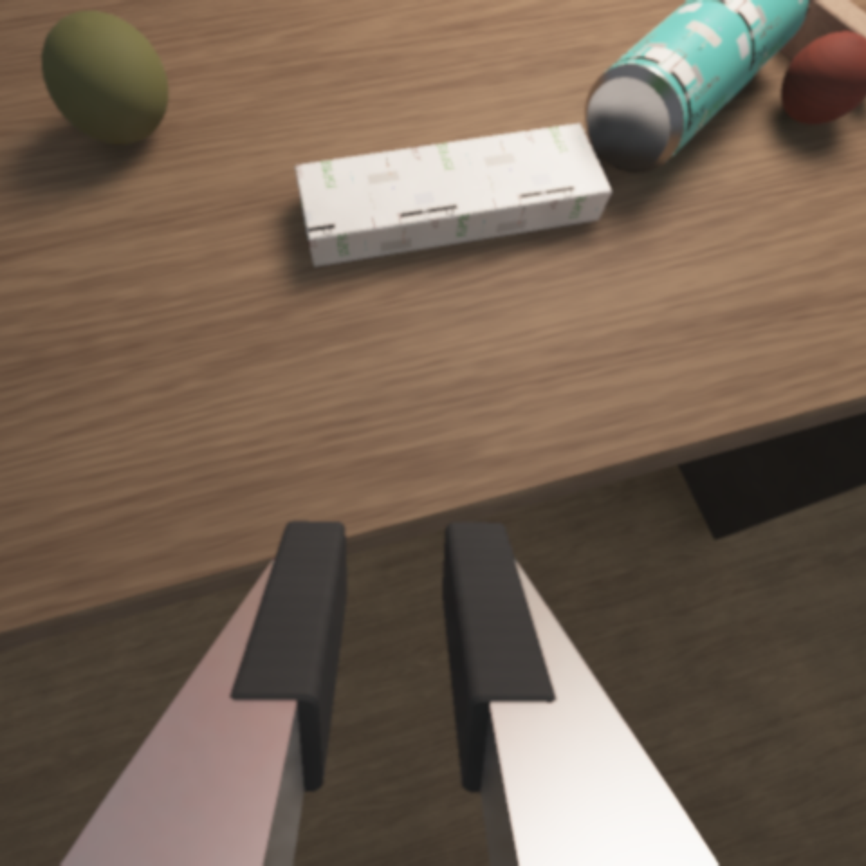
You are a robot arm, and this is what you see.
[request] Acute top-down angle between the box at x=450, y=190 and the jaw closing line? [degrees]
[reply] 13
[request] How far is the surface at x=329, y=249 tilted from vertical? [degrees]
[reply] 0
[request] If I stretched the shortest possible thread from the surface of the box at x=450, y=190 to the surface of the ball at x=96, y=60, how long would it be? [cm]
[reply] 7.8
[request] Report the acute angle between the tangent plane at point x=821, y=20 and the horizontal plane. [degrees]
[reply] 89
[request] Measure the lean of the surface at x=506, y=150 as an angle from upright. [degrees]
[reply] 90
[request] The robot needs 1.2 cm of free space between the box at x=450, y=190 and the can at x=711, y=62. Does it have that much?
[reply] no
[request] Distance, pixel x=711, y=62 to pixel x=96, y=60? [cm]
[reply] 28.5
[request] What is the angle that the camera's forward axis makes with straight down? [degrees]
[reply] 22
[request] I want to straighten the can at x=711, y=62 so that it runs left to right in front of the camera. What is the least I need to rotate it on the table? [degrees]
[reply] 48
